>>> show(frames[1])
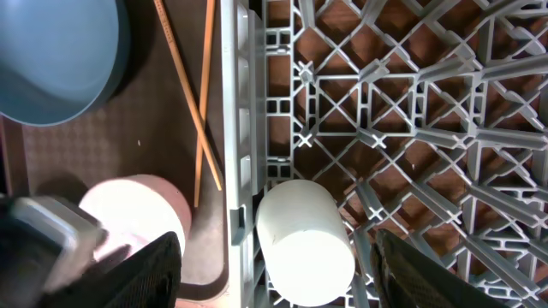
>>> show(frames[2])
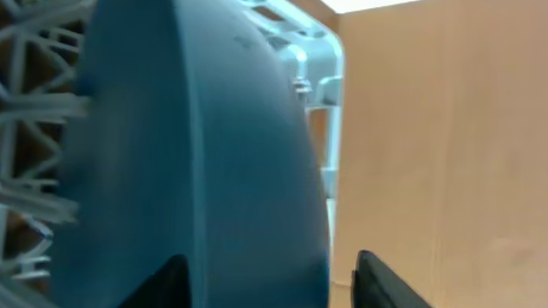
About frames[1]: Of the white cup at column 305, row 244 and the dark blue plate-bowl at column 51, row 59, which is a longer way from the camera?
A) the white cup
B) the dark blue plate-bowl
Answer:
B)
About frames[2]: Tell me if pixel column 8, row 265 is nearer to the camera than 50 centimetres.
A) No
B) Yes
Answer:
B)
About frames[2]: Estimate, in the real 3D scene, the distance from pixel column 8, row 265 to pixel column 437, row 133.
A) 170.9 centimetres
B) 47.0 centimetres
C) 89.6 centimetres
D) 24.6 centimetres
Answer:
B)
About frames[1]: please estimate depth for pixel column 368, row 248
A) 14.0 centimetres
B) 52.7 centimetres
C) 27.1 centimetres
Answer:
C)
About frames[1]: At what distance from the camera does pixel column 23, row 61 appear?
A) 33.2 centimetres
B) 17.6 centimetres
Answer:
A)
